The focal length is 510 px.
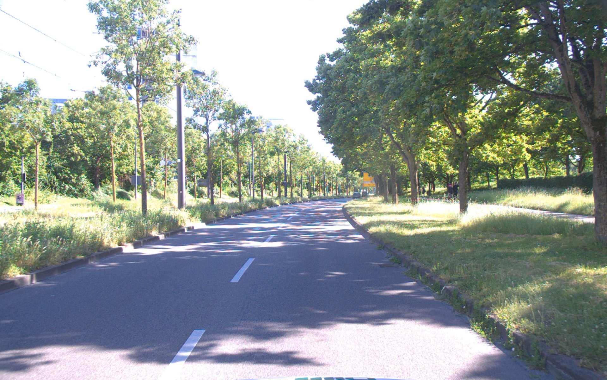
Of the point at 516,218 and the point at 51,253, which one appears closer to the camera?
the point at 51,253

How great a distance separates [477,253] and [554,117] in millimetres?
6198

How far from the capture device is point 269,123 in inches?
1922

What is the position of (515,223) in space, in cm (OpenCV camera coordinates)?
(580, 98, 1432)

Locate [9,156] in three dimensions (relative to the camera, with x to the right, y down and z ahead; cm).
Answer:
(-2669, -256, 4552)

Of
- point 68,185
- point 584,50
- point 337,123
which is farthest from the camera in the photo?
point 68,185

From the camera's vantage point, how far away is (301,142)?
2626 inches

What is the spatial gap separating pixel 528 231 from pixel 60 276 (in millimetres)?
11288

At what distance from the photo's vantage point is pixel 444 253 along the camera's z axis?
33.9ft

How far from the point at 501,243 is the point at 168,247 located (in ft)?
27.6

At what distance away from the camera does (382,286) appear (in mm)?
8264

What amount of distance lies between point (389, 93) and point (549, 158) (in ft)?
17.4

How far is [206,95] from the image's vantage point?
90.0ft

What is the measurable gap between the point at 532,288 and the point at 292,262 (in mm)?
5407

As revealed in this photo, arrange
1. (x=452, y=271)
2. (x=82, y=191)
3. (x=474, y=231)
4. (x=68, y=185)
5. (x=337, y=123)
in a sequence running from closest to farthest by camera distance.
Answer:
(x=452, y=271), (x=474, y=231), (x=337, y=123), (x=68, y=185), (x=82, y=191)

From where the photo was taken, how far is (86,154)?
2377 inches

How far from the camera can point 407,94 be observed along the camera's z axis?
11334 millimetres

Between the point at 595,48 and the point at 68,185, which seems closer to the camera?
the point at 595,48

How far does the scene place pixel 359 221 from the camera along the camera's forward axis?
22.5m

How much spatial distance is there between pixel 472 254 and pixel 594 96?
13.8 ft

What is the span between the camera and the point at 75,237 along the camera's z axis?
10574 mm

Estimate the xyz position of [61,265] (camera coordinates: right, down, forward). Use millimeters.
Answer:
(-4520, 1364, 9326)

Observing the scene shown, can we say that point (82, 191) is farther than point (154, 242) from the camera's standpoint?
Yes
